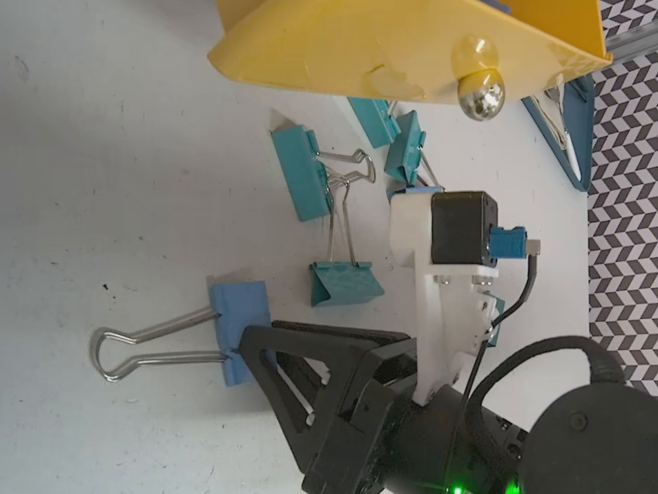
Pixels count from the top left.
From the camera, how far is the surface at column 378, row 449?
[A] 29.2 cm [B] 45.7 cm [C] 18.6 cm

[C]

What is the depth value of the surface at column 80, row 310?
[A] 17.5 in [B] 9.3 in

[B]

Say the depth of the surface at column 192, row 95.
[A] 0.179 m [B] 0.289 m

[B]

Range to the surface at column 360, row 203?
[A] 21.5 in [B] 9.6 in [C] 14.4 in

[C]

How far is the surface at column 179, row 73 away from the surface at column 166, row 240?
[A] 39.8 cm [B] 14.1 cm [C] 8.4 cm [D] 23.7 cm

[C]

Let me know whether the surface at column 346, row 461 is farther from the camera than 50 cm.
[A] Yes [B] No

[B]

